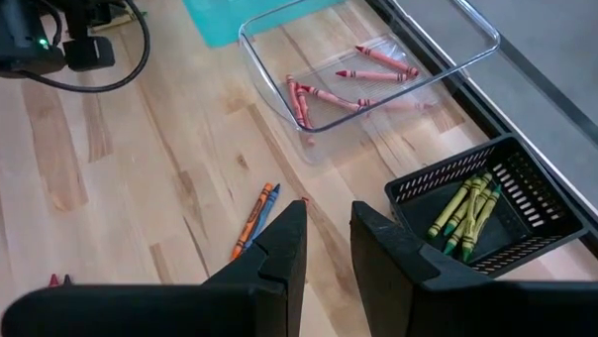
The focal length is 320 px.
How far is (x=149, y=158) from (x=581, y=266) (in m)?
0.48

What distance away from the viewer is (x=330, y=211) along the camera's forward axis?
351mm

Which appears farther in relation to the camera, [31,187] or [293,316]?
[31,187]

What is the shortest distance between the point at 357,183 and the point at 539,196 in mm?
182

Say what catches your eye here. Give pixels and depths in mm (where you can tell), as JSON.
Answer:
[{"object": "clear bin", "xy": [355, 71]}, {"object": "blue crayon", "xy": [266, 209], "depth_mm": 348}, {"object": "black bin", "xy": [510, 218], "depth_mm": 341}]

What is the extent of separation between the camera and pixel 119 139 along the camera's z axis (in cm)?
39.2

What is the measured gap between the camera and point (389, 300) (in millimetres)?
73

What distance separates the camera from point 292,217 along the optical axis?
0.298 ft

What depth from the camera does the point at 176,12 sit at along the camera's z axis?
0.48 metres

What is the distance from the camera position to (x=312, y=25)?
0.47 m

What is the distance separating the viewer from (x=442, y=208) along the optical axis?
0.35 meters

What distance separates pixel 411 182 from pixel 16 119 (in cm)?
48.3

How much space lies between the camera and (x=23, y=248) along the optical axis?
0.34 metres

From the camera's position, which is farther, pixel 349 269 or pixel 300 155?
pixel 300 155

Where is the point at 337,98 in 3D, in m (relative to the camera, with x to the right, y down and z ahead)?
(0.048, -0.088, 0.402)

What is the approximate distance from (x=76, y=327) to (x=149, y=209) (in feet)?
1.16

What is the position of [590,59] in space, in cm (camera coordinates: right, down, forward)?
(139.2, -51.7, 149.4)

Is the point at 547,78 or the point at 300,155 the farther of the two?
the point at 547,78
